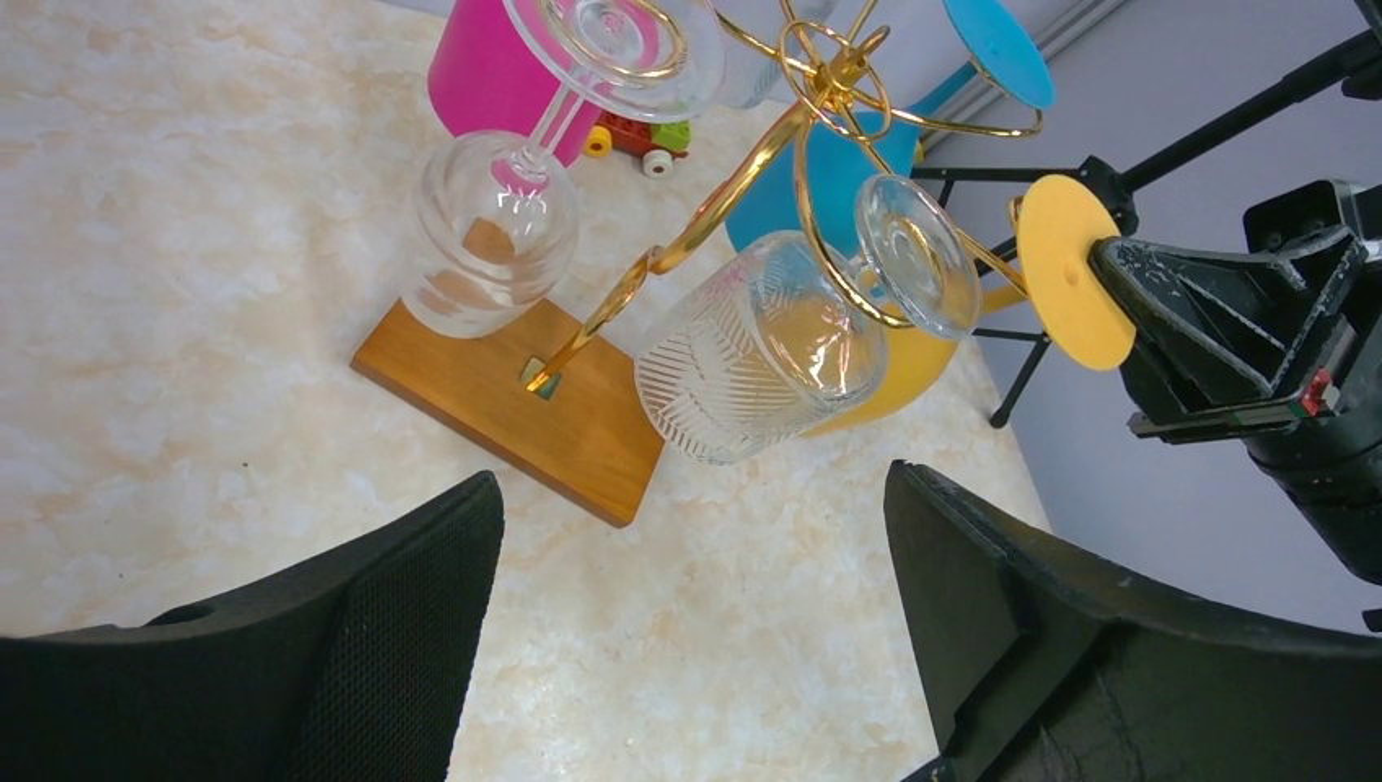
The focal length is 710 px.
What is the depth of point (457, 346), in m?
0.47
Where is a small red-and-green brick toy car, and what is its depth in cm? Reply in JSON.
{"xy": [654, 142], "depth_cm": 64.0}
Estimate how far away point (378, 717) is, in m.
0.09
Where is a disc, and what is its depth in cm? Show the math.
Position in the image: (1063, 219)
Opposite edges: (1057, 175), (1089, 367)
Size in the image = sqrt((1089 - 1057)**2 + (367 - 175)**2) = 195 px
Physical size ~ 7.3 cm
Distance = focal length * physical size / size in the image = 710 * 7.3 / 195 = 26.6 cm
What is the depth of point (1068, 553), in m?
0.10
